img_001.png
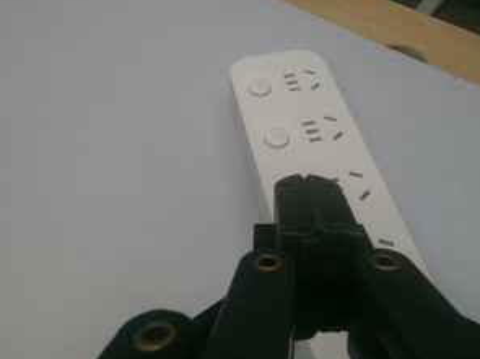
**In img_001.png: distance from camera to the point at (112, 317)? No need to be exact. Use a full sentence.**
Relative to the camera, the point at (112, 317) sits at a depth of 0.19 m.

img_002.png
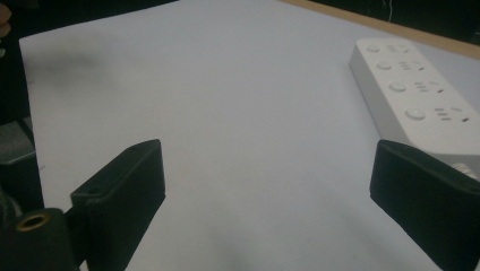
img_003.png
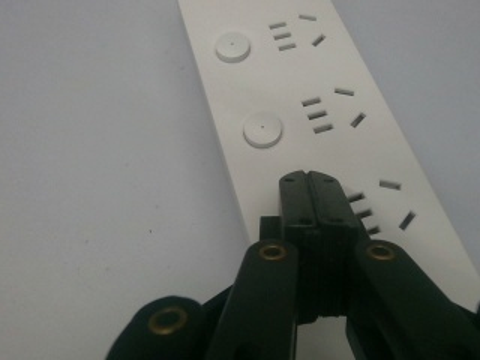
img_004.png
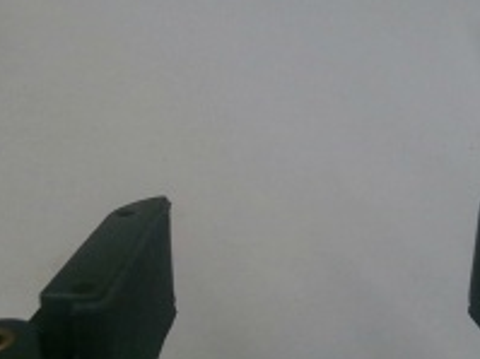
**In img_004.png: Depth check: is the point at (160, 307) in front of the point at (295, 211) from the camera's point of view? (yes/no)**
Yes

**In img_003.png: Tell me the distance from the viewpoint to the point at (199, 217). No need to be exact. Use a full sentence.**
The range from the camera to the point at (199, 217) is 0.14 m.

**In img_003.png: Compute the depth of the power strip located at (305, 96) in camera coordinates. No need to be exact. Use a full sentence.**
From the lens, the power strip located at (305, 96) is about 0.13 m away.

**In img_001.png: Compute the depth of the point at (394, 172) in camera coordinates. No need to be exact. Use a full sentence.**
The camera sees the point at (394, 172) at a depth of 0.23 m.

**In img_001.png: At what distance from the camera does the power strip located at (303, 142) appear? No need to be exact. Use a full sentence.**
Looking through the camera, the power strip located at (303, 142) is about 0.21 m away.

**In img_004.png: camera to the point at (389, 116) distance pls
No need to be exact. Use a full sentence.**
The estimated depth of the point at (389, 116) from the camera is 0.27 m.

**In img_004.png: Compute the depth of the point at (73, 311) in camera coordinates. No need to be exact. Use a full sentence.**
The point at (73, 311) lies at roughly 0.07 m from the camera.

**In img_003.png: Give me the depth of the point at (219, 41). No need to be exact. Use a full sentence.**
The picture puts the point at (219, 41) at a depth of 0.14 m.

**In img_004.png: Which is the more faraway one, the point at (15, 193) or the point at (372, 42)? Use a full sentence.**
Measured from the camera, the farther of the point at (15, 193) and the point at (372, 42) is the point at (372, 42).

